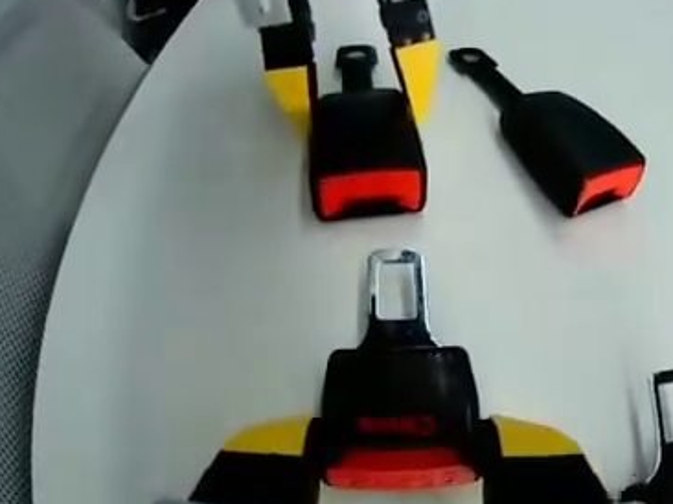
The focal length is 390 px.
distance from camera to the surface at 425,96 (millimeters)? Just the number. 177
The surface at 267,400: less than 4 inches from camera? No
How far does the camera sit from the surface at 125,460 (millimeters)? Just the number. 127
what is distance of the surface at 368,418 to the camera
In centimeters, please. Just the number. 10.4
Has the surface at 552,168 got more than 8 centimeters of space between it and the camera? Yes
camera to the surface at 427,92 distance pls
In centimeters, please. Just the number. 17.5
